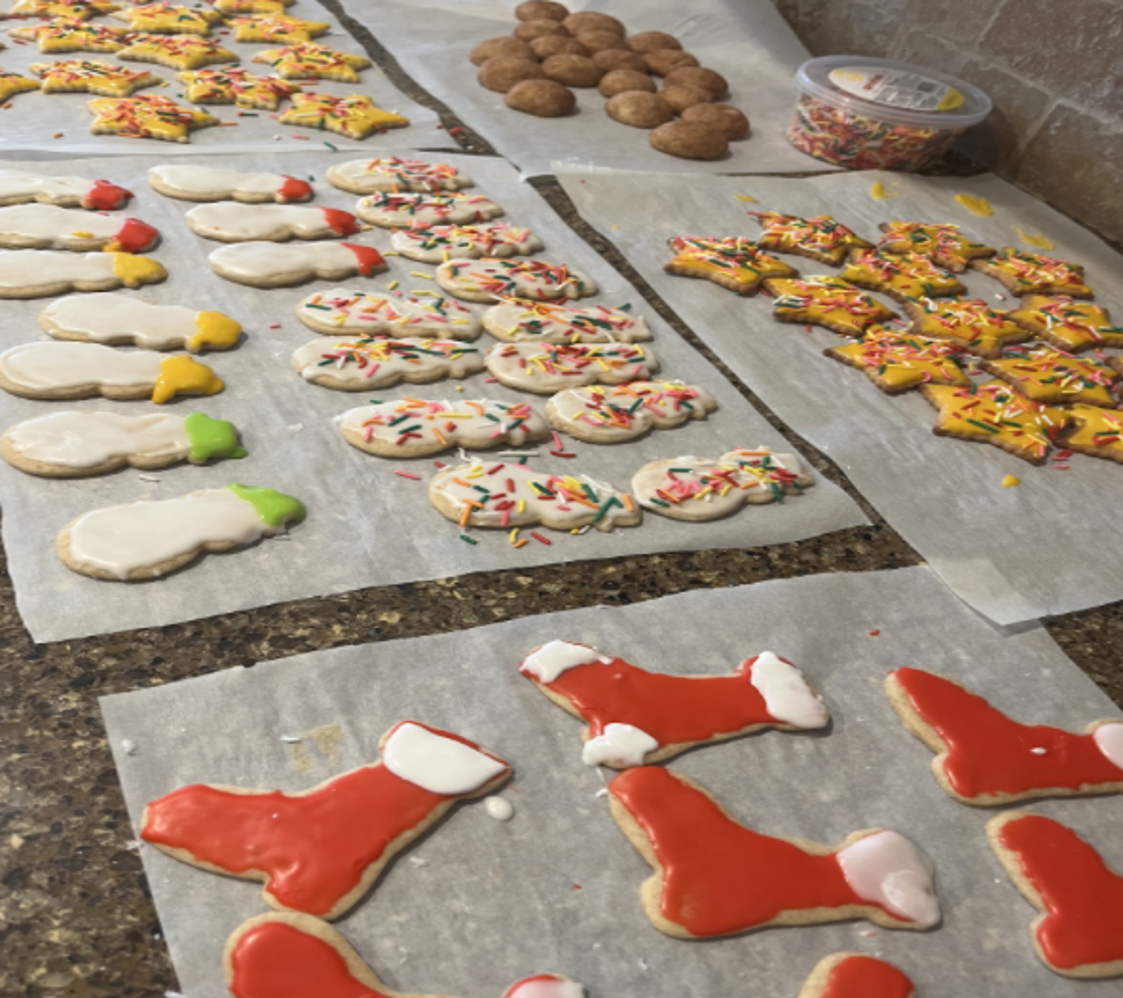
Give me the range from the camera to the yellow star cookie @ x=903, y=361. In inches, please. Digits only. 28.5
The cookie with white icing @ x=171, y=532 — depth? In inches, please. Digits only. 22.3
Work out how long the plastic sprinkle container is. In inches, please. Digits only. 4.3
